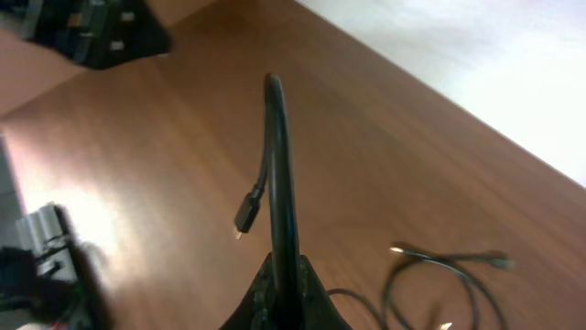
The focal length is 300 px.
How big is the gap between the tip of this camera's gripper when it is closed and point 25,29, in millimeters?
223

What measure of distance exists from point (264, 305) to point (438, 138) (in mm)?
587

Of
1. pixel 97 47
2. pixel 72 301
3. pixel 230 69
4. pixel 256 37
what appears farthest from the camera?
pixel 256 37

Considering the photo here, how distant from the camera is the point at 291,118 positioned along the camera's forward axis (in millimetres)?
631

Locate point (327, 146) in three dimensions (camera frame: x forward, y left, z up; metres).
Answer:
(0.586, -0.072, 0.034)

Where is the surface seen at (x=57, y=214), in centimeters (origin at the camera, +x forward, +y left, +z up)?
(56.1, 44.5, -9.6)

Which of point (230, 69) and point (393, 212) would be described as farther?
point (230, 69)

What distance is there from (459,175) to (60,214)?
753 mm

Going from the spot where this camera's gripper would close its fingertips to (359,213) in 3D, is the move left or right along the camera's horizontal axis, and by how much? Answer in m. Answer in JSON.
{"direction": "right", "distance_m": 0.118}

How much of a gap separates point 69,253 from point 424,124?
69.1cm

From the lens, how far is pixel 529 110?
48.9 cm

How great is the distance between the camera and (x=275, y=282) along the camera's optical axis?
0.238 ft

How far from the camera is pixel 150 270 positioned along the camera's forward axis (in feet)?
1.638

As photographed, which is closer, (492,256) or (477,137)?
(492,256)

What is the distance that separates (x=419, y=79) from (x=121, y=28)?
0.600 m

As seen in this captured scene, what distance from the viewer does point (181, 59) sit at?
2.517 feet

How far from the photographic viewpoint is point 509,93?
0.501 meters

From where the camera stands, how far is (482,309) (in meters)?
0.420

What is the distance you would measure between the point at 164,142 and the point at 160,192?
0.386ft

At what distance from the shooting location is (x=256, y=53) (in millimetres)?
747

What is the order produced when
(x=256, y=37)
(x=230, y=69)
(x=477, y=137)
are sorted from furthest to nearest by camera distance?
(x=256, y=37) → (x=230, y=69) → (x=477, y=137)

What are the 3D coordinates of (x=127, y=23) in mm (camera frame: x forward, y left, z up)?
(206, 114, 98)

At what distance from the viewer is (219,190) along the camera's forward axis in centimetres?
56.3

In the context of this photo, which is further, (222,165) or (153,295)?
(222,165)

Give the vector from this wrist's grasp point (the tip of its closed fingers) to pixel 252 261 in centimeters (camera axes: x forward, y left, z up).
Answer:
(39.4, 6.3, -12.6)

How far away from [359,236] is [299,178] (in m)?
0.150

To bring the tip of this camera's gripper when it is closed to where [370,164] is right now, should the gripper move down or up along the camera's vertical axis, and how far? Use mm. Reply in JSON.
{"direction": "up", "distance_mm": 33}
